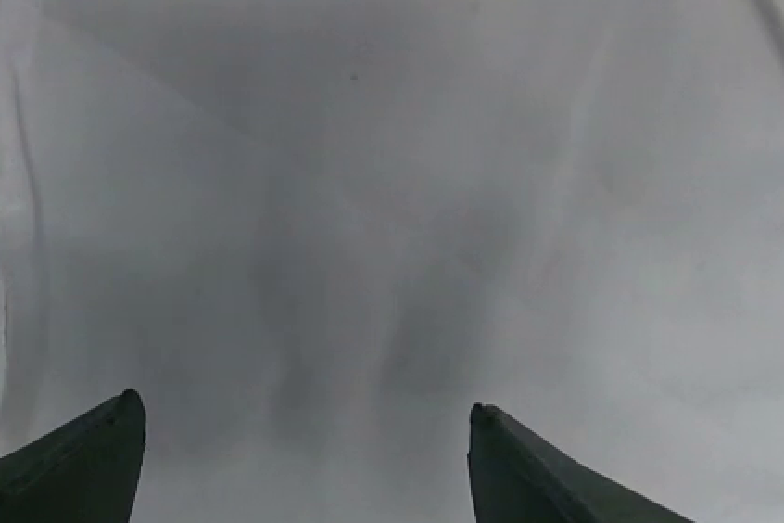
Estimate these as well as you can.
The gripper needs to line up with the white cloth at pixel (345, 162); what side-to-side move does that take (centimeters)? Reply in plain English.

My estimate is 0.8 cm right.

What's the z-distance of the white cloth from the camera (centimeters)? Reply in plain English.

Approximately 14.7 cm.

